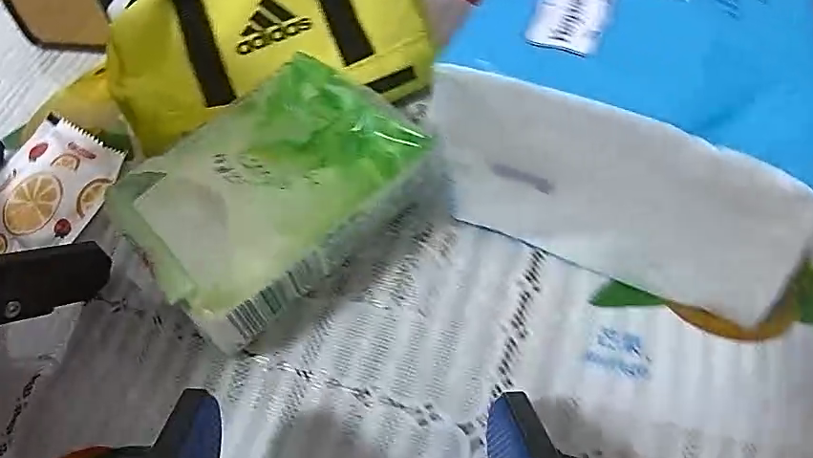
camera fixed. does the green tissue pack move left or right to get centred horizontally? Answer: right
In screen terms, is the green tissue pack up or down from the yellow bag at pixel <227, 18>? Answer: down
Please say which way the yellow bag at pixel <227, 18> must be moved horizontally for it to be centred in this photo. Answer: right
